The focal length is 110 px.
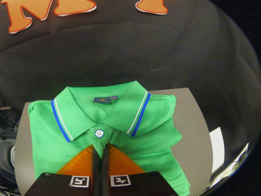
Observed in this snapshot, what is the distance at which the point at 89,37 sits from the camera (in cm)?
38.7

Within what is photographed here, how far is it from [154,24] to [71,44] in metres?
0.40

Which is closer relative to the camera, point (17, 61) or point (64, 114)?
point (64, 114)

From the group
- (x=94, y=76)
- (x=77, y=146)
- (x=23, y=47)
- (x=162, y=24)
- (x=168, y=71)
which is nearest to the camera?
(x=77, y=146)

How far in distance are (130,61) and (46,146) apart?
556mm

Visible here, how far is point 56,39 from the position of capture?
0.33 metres

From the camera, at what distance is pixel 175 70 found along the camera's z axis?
2.313ft

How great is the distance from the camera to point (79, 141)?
130 mm

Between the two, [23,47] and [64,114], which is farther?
[23,47]

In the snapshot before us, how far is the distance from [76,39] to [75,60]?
12.0cm

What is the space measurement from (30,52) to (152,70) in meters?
0.68

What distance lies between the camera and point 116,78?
635 mm

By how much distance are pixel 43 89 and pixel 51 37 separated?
375 millimetres

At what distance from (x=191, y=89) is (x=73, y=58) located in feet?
3.36

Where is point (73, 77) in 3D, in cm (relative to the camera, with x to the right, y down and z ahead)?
(-29.8, -13.0, 53.6)

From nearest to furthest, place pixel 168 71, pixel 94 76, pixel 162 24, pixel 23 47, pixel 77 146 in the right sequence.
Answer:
1. pixel 77 146
2. pixel 23 47
3. pixel 162 24
4. pixel 94 76
5. pixel 168 71

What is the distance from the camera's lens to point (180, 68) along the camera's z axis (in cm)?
70.3

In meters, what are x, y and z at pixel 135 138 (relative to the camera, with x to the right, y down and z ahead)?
(0.009, 0.064, 0.146)

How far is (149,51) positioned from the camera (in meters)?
0.54

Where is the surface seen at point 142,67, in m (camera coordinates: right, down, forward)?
(0.076, -0.197, 0.619)

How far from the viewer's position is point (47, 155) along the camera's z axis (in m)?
0.11

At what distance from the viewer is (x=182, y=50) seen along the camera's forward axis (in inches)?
22.81

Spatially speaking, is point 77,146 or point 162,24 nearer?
point 77,146
